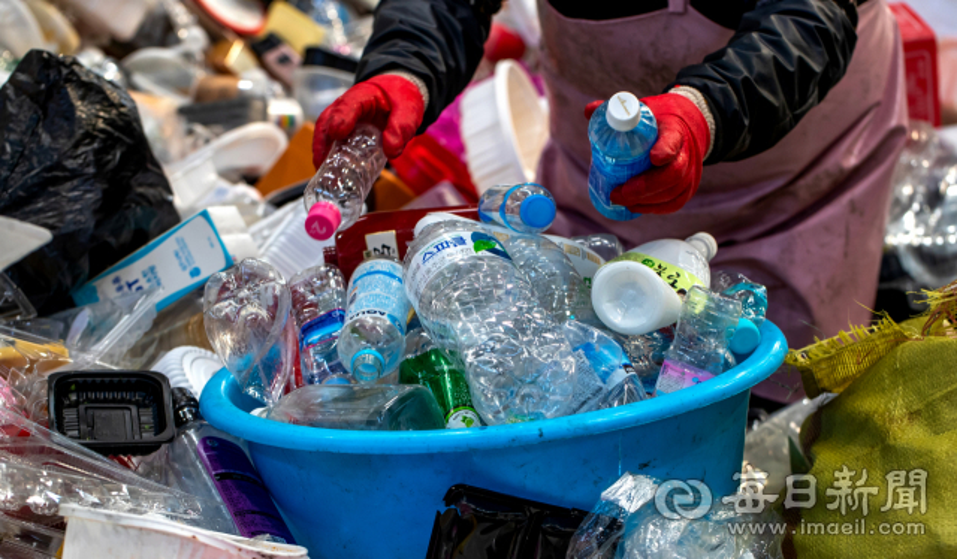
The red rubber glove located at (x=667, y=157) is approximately 0.122 m in width.
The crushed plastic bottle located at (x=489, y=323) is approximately 0.102 m in width.
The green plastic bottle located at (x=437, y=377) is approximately 0.060 m in width.
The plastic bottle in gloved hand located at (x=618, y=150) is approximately 0.061 m in width.
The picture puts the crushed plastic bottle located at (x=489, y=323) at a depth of 1.121 m.
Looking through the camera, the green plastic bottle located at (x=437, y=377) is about 1.137 m away.
